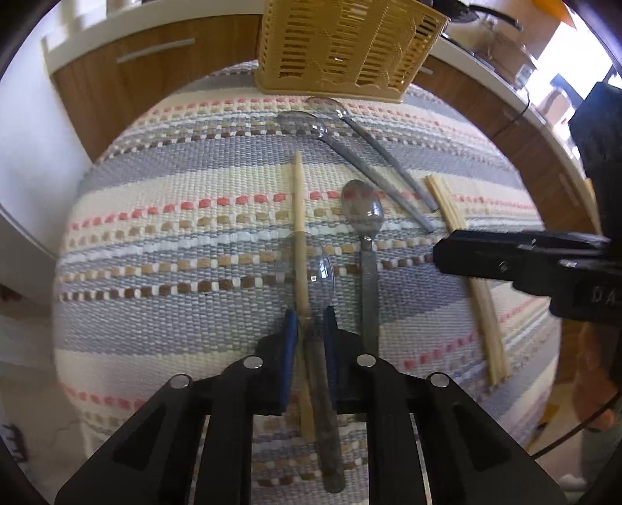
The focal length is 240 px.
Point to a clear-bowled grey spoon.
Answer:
(311, 272)

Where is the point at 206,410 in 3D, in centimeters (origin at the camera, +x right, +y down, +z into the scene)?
(-3.6, 5.3, 6.5)

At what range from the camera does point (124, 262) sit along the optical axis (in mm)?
120

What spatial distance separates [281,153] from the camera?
0.174 m

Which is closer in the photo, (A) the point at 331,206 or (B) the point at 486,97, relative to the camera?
(A) the point at 331,206

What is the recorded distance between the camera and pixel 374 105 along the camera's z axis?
0.759ft

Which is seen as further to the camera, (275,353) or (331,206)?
(331,206)

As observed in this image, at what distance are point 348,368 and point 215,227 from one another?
0.370ft

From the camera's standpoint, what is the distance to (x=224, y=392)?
2.46 inches

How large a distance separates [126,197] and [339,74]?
229 millimetres

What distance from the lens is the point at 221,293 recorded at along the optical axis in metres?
0.128

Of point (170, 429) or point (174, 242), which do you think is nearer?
point (170, 429)

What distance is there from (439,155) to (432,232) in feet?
0.372

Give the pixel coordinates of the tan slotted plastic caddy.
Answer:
[342, 46]

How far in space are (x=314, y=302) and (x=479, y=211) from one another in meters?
0.203

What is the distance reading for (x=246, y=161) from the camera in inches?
6.48

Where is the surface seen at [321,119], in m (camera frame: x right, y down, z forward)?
(0.010, -0.130, 0.199)

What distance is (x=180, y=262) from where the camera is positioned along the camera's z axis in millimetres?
129

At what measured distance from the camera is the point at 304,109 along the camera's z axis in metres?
0.201
